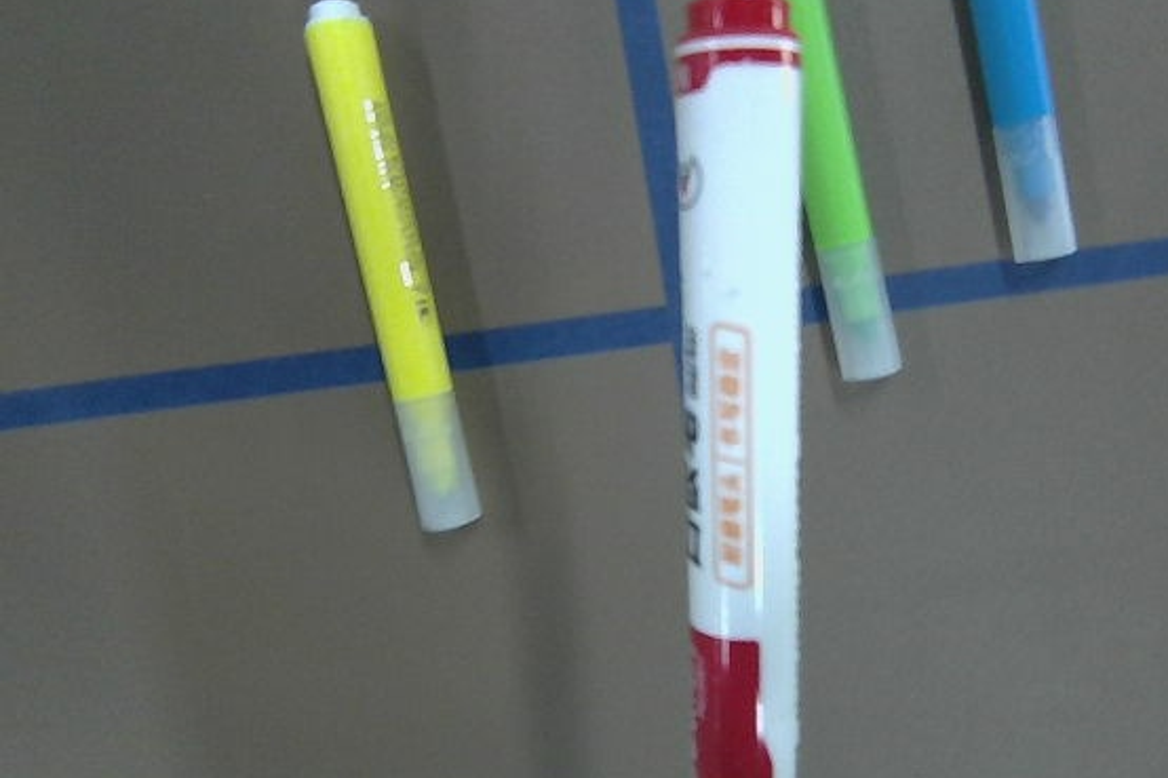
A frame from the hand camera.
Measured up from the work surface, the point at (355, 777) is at 0.0 centimeters.
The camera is 26.0 centimeters above the work surface.
